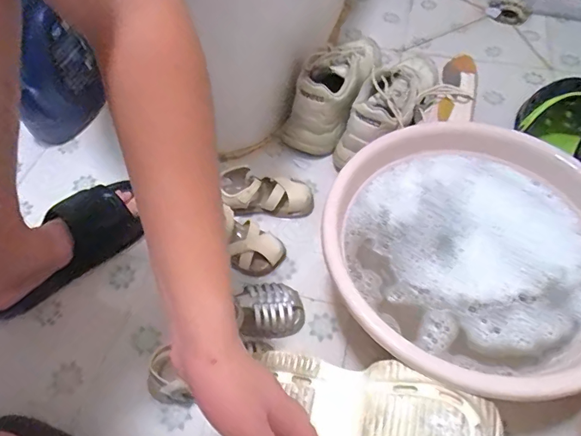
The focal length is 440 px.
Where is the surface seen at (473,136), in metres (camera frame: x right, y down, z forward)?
(0.250, -0.111, 0.595)

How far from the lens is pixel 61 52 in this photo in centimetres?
73.1

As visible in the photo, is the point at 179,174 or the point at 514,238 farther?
the point at 514,238

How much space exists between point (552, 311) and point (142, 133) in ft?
1.549

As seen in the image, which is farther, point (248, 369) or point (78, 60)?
point (78, 60)

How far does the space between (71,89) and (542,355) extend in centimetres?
80.9

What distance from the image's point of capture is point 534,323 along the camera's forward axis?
48.5cm

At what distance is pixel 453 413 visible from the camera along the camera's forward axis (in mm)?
405

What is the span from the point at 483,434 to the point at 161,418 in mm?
364

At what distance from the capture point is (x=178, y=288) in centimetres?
32.6

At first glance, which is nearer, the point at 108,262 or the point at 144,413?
the point at 144,413

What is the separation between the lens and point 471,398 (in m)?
0.413

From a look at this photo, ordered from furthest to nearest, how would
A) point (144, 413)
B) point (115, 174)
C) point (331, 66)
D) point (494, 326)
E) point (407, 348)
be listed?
point (115, 174) → point (331, 66) → point (144, 413) → point (494, 326) → point (407, 348)

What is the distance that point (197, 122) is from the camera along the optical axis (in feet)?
1.061

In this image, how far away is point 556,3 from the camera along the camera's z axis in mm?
979

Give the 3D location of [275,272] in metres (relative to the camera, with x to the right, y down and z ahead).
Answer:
(-0.022, 0.080, 0.642)

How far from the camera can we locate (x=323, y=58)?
740mm

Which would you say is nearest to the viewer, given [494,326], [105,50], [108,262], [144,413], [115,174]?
[105,50]

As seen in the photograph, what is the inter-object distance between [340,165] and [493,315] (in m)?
0.346

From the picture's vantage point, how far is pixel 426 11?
1.018 m

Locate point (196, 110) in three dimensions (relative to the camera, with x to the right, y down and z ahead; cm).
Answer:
(-6.9, -7.9, 32.2)

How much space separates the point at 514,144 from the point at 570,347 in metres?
0.261

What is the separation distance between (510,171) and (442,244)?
15.5 centimetres
